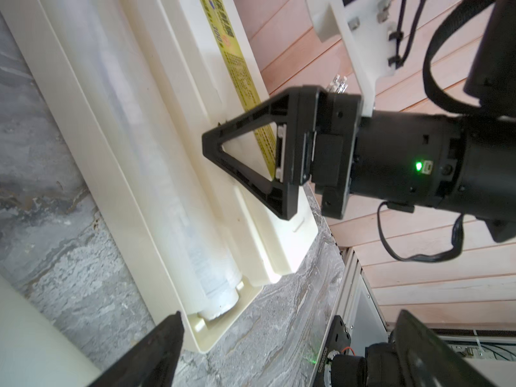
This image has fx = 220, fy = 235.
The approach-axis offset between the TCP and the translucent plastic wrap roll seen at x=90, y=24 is 0.116 m.
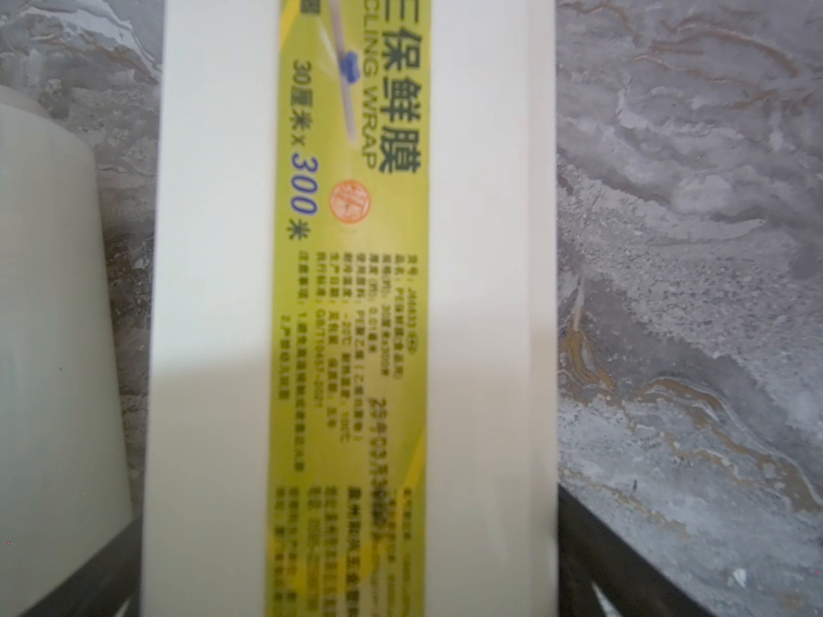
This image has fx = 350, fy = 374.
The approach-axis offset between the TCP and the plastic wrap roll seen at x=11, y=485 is 0.015 m.
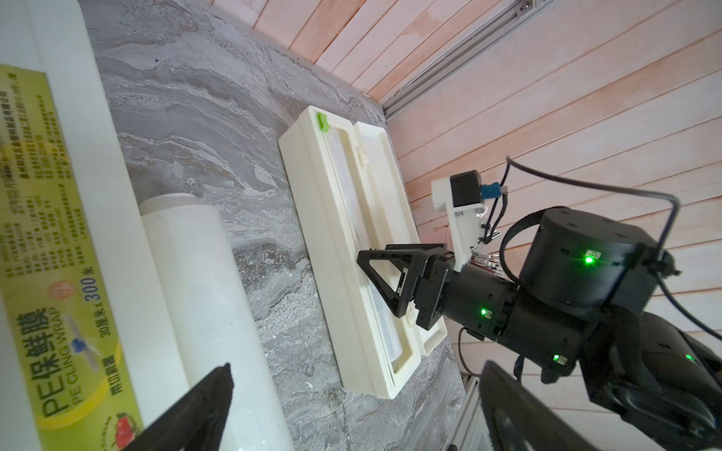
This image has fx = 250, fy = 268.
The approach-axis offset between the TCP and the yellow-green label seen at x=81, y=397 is 0.006 m.
